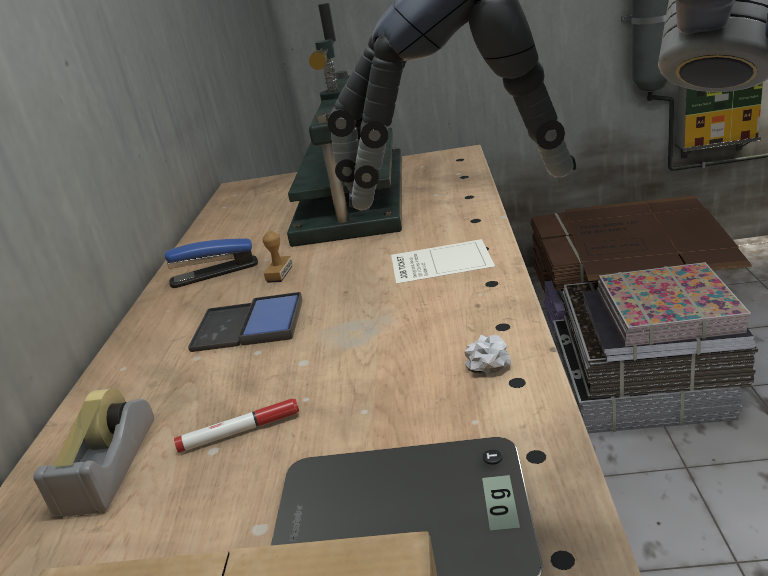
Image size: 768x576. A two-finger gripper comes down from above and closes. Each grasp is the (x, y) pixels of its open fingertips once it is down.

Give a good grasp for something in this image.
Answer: [[460, 357], [515, 368]]

